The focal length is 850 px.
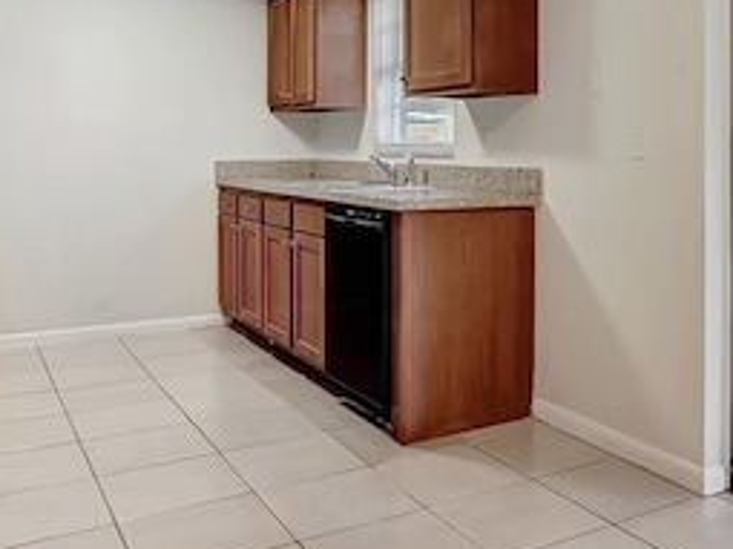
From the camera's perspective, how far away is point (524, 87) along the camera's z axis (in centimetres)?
362

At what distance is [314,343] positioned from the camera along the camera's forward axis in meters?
4.38

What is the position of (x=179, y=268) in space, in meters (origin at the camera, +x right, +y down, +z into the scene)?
(-1.16, -0.07, 5.87)

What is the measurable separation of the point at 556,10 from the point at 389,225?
1.17m

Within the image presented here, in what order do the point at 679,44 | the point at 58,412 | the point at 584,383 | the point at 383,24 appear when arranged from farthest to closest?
the point at 383,24, the point at 58,412, the point at 584,383, the point at 679,44

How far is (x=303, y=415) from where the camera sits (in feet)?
13.0

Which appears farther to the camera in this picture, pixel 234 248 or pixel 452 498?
pixel 234 248

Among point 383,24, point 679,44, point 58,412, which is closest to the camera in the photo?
point 679,44

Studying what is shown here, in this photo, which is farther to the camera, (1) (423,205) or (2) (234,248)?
(2) (234,248)

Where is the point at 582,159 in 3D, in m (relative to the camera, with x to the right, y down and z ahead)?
(0.90, -0.47, 3.39)

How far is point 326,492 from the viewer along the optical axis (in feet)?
10.2

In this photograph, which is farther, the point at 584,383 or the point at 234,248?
the point at 234,248

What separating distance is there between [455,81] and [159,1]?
2730 millimetres

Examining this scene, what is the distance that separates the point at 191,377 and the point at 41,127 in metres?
1.88

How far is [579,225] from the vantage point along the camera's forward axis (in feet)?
11.3

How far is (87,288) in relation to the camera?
18.5ft

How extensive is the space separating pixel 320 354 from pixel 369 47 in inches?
83.6

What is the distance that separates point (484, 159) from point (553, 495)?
1.75 metres

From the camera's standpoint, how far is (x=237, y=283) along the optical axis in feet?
18.2

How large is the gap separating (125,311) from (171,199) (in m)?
0.74

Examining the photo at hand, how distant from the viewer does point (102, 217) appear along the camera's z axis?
563cm

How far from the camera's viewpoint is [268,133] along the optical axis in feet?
19.8

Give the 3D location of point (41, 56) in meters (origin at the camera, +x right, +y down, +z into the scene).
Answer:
(-1.88, -1.33, 5.35)
